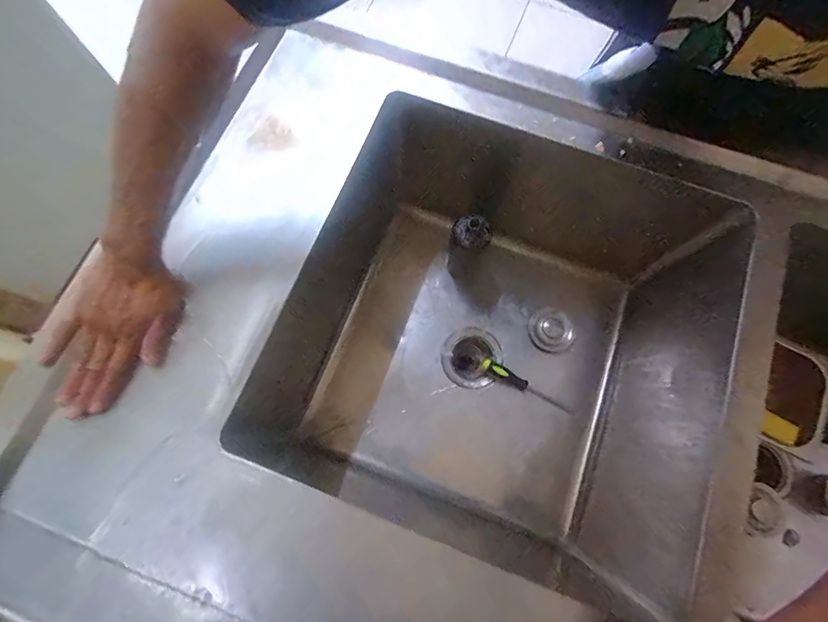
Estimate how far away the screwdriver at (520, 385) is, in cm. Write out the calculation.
Opposite edges: (480, 364), (570, 409)
Physical size parallel to the image plane ≈ 18.1 cm
Size in the image = √((570 - 480)² + (409 - 364)²) = 101 px
Focal length ≈ 410 px
Depth = focal length × physical size / size in the image = 410 × 18.1 / 101 = 73.5 cm
